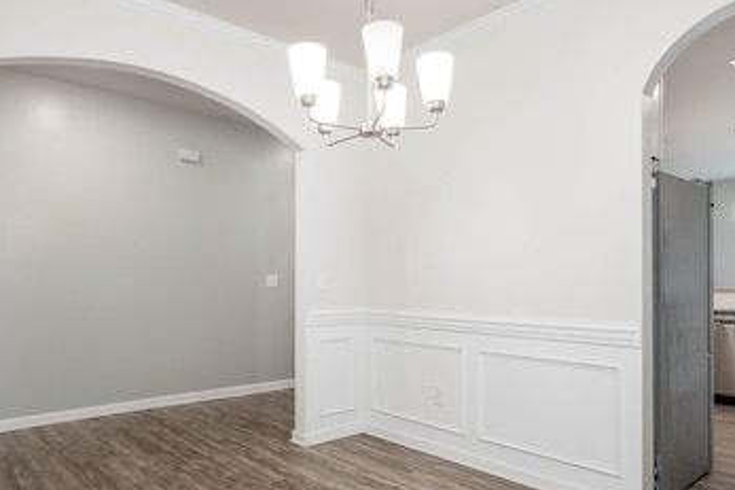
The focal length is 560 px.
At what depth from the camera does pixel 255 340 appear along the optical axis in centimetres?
623

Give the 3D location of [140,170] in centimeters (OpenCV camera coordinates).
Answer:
(-220, -71, 543)

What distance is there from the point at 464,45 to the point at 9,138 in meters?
3.80

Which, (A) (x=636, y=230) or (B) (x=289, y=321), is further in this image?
(B) (x=289, y=321)

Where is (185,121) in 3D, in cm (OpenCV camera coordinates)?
(-187, -124, 575)

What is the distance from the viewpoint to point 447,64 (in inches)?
87.6

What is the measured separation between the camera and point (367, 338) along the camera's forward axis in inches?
183

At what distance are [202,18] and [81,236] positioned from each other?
2421 mm

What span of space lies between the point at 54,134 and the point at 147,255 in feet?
4.42

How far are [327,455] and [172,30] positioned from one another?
10.2 feet

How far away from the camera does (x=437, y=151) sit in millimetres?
4194

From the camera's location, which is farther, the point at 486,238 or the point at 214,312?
the point at 214,312

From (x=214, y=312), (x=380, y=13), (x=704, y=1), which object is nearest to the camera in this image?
(x=704, y=1)

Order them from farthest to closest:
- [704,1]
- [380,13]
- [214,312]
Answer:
[214,312] → [380,13] → [704,1]

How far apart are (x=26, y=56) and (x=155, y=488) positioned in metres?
2.61

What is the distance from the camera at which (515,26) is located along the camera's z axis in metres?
3.73

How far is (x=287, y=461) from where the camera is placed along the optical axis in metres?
3.90

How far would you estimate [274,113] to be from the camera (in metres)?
4.21

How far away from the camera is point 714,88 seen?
5.31 m

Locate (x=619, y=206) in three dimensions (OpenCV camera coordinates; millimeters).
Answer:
(1384, -204, 3150)

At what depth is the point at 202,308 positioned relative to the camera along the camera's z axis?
230 inches

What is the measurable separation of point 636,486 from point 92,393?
448 centimetres
